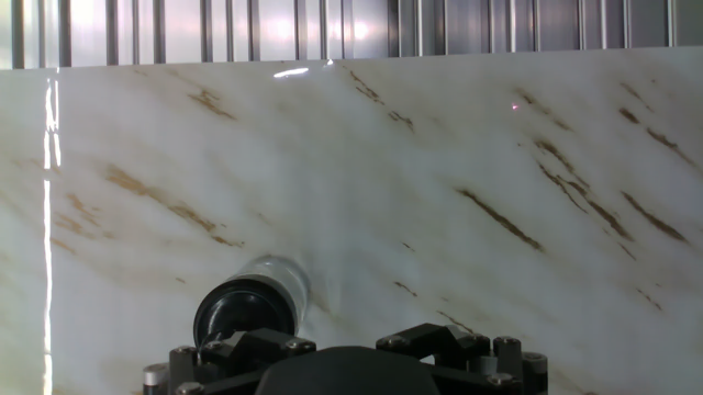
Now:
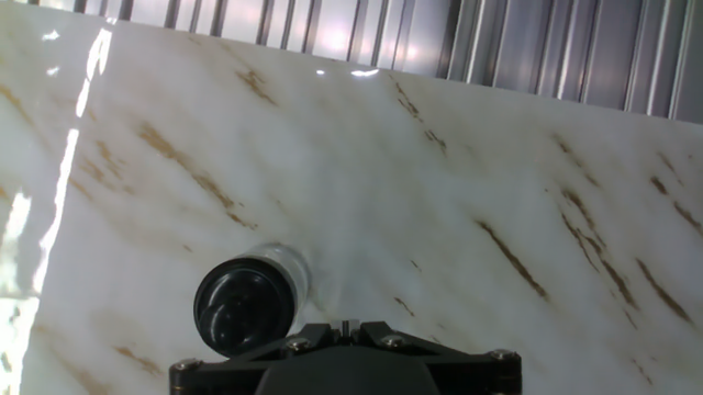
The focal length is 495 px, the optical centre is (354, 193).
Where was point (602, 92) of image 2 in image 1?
[555, 32]
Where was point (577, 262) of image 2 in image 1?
[564, 209]
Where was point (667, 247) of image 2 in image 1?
[649, 174]
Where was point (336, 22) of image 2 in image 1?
[278, 19]
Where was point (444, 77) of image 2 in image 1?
[396, 54]
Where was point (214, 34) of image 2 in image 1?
[159, 61]
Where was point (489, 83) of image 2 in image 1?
[442, 49]
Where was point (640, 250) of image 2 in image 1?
[624, 183]
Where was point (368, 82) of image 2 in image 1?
[322, 77]
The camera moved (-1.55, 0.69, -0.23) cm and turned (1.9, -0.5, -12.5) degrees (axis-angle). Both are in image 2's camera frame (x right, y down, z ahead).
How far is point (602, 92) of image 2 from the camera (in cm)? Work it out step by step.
In image 1: (555, 32)
Lens distortion: small
With the camera's turn undone = (555, 32) rotated by (-1.9, 0.5, 12.5) degrees = (586, 97)
Disparity in x = 586 - 602 = -16 px
Pixels from centre = 586 - 354 = 232 px
Depth = (focal length * move right - pixels from centre * move ahead) / disparity = (495 * (-1.55) - 232 * (-0.23)) / (-16) = (-767.25 - (-53.36)) / (-16) = -713.89 / (-16) = 44.6 cm
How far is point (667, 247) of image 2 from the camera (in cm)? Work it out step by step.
In image 1: (649, 174)
Lens distortion: small
With the camera's turn undone = (649, 174) rotated by (-1.9, 0.5, 12.5) degrees = (651, 255)
Disparity in x = 651 - 667 = -16 px
Pixels from centre = 651 - 354 = 297 px
Depth = (focal length * move right - pixels from centre * move ahead) / disparity = (495 * (-1.55) - 297 * (-0.23)) / (-16) = (-767.25 - (-68.31)) / (-16) = -698.94 / (-16) = 43.7 cm
